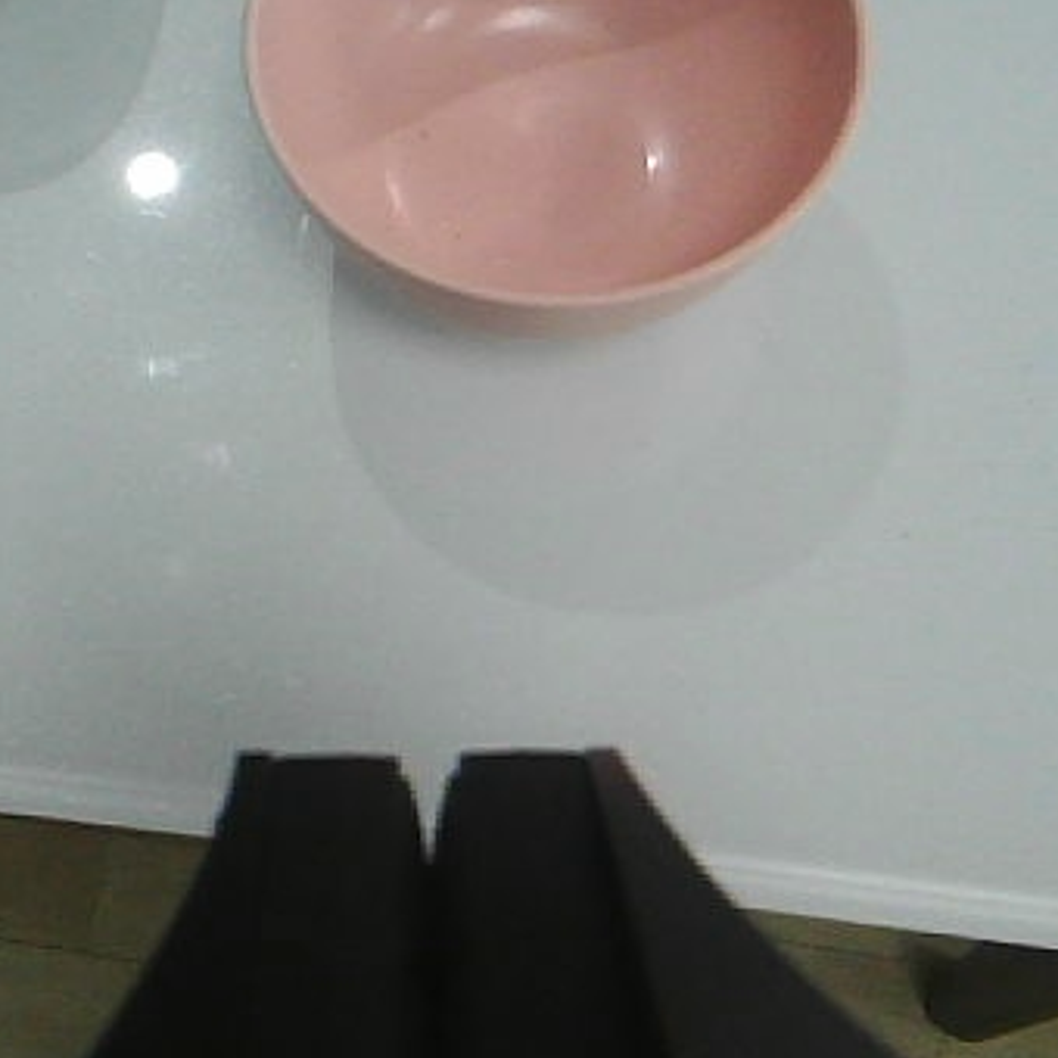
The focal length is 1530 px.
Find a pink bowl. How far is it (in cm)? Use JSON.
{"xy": [552, 32], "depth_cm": 39.0}
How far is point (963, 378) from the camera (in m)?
0.36
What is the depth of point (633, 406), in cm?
36.4
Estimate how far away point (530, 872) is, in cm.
9.5
